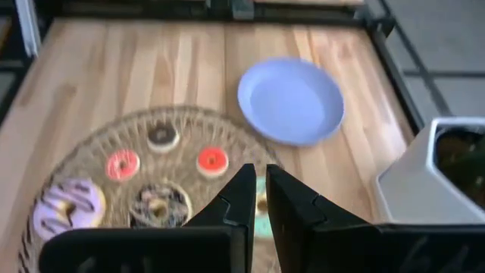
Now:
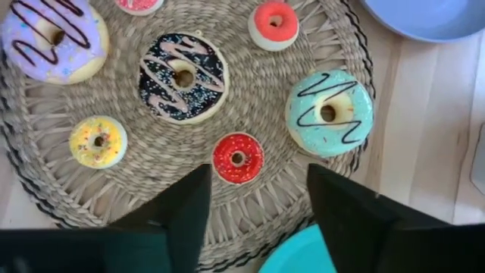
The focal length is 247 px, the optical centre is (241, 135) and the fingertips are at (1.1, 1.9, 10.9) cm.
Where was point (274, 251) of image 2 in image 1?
out of view
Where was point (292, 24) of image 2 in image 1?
[223, 158]
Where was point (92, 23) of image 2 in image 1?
[94, 193]
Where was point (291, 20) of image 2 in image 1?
[221, 156]
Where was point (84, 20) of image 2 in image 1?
[89, 193]
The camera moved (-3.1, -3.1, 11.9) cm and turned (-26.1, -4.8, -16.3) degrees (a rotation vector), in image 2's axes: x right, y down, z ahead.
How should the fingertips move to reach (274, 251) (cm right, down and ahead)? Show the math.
Match in image 1: out of view, so can't triangulate
Depth: about 22.9 cm
Right of the camera = (x - centre x) * depth / focal length = (274 - 241) * 22.9 / 247 = 3.1 cm
Down from the camera = (y - centre y) * depth / focal length = (251 - 135) * 22.9 / 247 = 10.8 cm
From the fingertips = (right, down, depth) - fingertips = (3.1, 10.8, 22.9) - (1.1, 1.9, 10.9) = (2.0, 8.9, 12.0) cm
Between the fingers? no
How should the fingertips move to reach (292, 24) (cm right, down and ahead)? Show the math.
Match in image 1: (223, 158)
Lens distortion: small
With the camera's turn undone = (223, 158) rotated by (26.1, 4.8, 16.3) degrees = (254, 39)
Parallax in x = 254 - 292 = -38 px
Pixels from centre = 254 - 241 = 13 px
Depth = (focal length * move right - pixels from centre * move ahead) / parallax = (247 * (-3.1) - 13 * 11.9) / (-38) = (-765.7 - 154.7) / (-38) = -920.4 / (-38) = 24.2 cm
Right of the camera = (x - centre x) * depth / focal length = (292 - 241) * 24.2 / 247 = 5.0 cm
Down from the camera = (y - centre y) * depth / focal length = (24 - 135) * 24.2 / 247 = -10.9 cm
From the fingertips = (right, down, depth) - fingertips = (5.0, -10.9, 24.2) - (1.1, 1.9, 10.9) = (3.9, -12.8, 13.3) cm
Between the fingers? no
